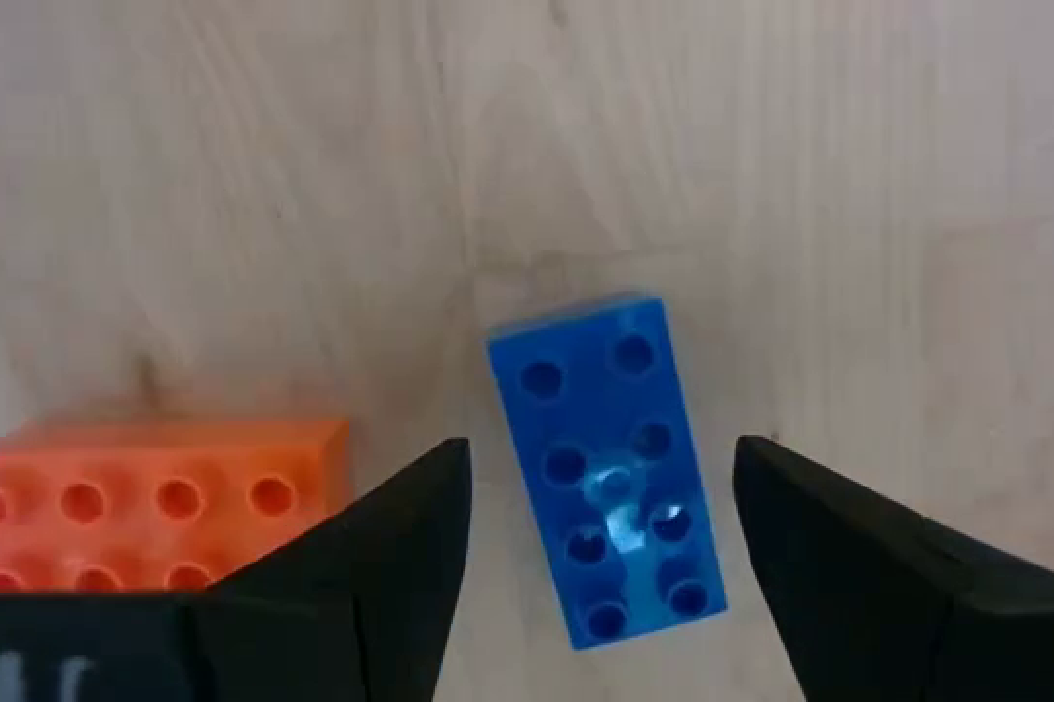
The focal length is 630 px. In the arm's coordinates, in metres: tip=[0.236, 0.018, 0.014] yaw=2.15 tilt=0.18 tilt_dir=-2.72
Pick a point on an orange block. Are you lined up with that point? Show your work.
Orange block: pixel (157, 496)
Spot straight below the gripper: (595, 454)
Gap right in the image ≈ -0.075 m
Gap up in the image ≈ -0.005 m
Image right, in the arm's axes = (cos(yaw), sin(yaw)) = (cos(2.15), sin(2.15)) = (-0.547, 0.837)
Image up, in the arm's axes = (-sin(yaw), cos(yaw)) = (-0.837, -0.547)
Move = gap right * image right + gap up * image up = -0.075 * (-0.547, 0.837) + (-0.005) * (-0.837, -0.547) = (0.045, -0.060) m
Goal = tip + move = (0.236, 0.018) + (0.045, -0.060) = (0.281, -0.042) m
Length of the move = sqrt(0.045^2 + (-0.060)^2) = 0.075 m
Lined up (within 0.02 m)? 0.075 >= 0.02, so no
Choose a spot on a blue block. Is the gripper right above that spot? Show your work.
Blue block: pixel (613, 478)
Spot straight below the gripper: (595, 454)
Gap right in the image ≈ 0.004 m
Gap up in the image ≈ -0.005 m
Image right, in the arm's axes = (cos(yaw), sin(yaw)) = (cos(2.15), sin(2.15)) = (-0.547, 0.837)
Image up, in the arm's axes = (-sin(yaw), cos(yaw)) = (-0.837, -0.547)
Move = gap right * image right + gap up * image up = 0.004 * (-0.547, 0.837) + (-0.005) * (-0.837, -0.547) = (0.002, 0.006) m
Goal = tip + move = (0.236, 0.018) + (0.002, 0.006) = (0.238, 0.024) m
Length of the move = sqrt(0.002^2 + 0.006^2) = 0.006 m
Lined up (within 0.02 m)? 0.006 < 0.02, so yes
